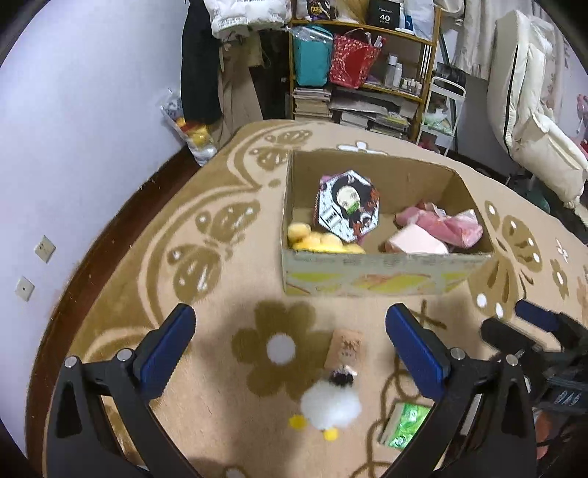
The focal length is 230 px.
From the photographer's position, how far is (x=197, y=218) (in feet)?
1.203

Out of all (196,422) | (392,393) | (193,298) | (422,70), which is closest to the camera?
(196,422)

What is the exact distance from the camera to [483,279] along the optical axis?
274 millimetres

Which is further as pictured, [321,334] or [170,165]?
[170,165]

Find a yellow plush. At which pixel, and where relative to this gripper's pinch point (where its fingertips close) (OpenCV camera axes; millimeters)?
(316, 241), offset (26, -33, 94)

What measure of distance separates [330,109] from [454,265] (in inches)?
43.97

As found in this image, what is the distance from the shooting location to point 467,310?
0.822 ft

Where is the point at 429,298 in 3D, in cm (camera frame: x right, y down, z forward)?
(19.4, 8.1, 26.9)

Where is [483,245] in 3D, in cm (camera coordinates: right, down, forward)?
(23.5, 0.7, 20.4)

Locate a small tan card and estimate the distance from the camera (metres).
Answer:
(346, 348), 0.234 metres

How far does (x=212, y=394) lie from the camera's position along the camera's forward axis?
0.647 feet

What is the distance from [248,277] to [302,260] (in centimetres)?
11.9

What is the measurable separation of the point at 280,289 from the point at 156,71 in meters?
1.195

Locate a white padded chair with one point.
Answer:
(533, 129)

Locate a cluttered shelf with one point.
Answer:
(368,74)

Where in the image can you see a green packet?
(404, 430)

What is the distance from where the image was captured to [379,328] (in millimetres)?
250

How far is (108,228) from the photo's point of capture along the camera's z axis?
841mm

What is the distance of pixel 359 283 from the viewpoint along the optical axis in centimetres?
23.4

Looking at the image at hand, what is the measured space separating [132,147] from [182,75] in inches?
16.68

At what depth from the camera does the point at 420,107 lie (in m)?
0.868

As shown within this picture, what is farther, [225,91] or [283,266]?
[225,91]

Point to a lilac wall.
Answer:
(74, 129)
